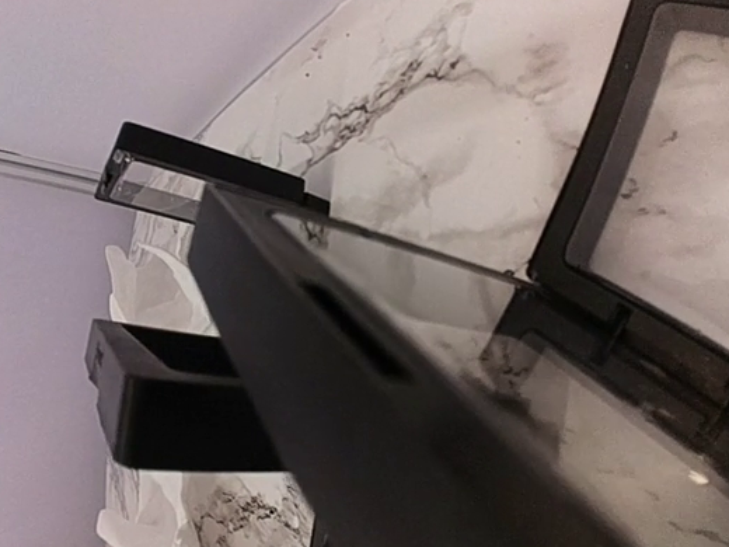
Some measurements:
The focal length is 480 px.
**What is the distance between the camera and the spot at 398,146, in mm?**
Roughly 150 mm.

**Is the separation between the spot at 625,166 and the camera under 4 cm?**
no

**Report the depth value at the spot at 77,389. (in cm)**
It's 60.3 cm away.

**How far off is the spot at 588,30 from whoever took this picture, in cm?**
9.7 cm, roughly.

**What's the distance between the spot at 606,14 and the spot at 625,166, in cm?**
Estimated: 4.0 cm.

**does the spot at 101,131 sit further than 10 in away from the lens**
yes

